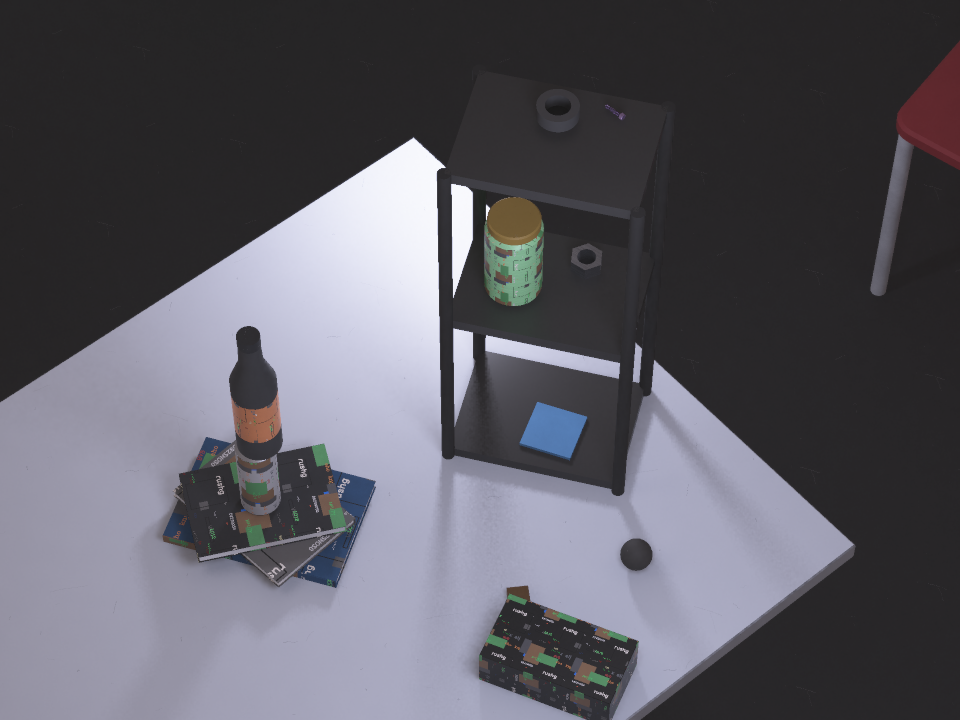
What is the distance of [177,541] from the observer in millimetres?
3811

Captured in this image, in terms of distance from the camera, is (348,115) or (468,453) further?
(348,115)

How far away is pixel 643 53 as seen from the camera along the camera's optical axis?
5.444 meters

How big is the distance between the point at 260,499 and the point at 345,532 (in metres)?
0.129

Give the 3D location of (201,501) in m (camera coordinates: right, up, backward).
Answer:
(-0.371, -0.188, -3.812)

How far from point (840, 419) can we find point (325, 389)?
129.3 cm

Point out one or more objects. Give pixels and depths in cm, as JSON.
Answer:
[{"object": "bottle", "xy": [255, 399], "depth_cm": 357.9}, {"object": "book", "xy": [250, 532], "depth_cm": 378.4}]

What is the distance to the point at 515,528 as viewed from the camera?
3.835 m

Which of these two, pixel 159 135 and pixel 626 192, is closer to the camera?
pixel 626 192

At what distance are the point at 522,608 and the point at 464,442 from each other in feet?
0.993

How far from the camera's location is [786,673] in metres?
4.659

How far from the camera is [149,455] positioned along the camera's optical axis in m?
3.904

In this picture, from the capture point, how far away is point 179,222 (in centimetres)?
520.4

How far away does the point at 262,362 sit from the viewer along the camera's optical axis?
11.669 feet

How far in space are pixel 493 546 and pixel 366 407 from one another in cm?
28.5

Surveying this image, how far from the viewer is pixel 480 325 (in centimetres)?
364.9

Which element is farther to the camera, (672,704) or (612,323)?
(672,704)

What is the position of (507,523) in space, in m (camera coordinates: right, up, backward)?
(0.037, -0.219, -3.840)
